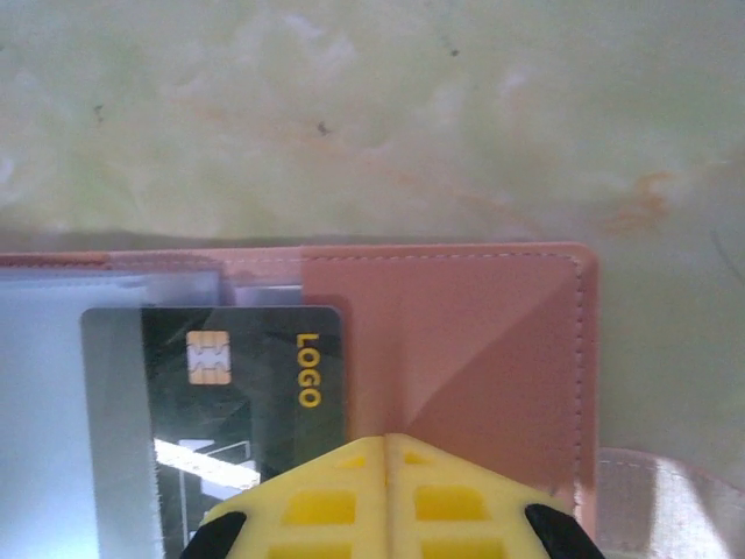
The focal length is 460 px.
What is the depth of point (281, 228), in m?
0.10
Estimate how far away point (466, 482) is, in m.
0.07
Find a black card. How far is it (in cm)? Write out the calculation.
Pixel: (247, 381)
Edge pixels: (154, 433), (343, 423)
Size in the image = √((343 - 154)² + (433 - 423)²) = 189 px
Physical size ≈ 4.3 cm
Depth = focal length × physical size / size in the image = 460 × 4.3 / 189 = 10.5 cm
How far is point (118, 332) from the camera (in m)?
0.10
